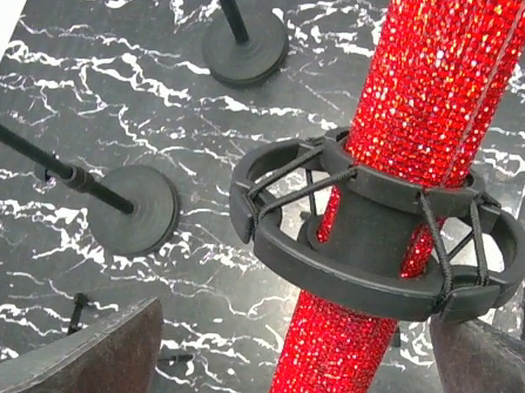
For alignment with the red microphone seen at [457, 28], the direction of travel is right.
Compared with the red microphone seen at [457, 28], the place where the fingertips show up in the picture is lower.
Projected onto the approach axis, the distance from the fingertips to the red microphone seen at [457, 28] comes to 3.2 cm.
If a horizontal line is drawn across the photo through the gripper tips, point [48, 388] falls below it.
